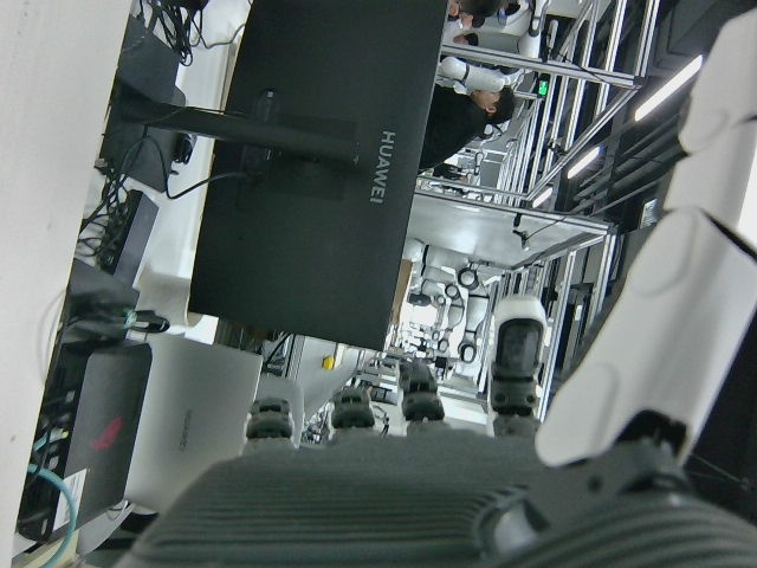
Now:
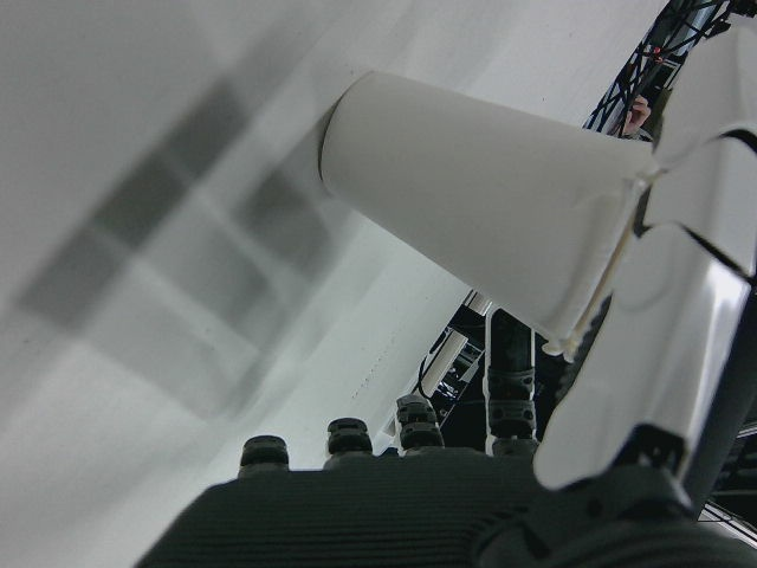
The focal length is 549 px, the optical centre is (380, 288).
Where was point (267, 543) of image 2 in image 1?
on the gripper
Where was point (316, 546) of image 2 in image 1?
on the gripper
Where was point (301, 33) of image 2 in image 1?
out of view
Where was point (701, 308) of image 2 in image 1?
moved
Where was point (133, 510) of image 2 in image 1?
out of view
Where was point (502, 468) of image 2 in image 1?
on the gripper
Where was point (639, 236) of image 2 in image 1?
on the gripper
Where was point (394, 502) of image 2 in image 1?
on the gripper
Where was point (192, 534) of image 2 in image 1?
on the gripper
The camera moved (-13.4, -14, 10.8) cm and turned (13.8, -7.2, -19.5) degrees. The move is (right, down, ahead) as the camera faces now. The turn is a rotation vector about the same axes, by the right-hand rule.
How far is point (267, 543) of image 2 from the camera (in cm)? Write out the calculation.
In image 1: it moves with the camera, so can't triangulate
Estimated depth: about 8.2 cm
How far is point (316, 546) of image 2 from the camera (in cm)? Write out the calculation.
In image 1: it moves with the camera, so can't triangulate
Estimated depth: about 8.2 cm
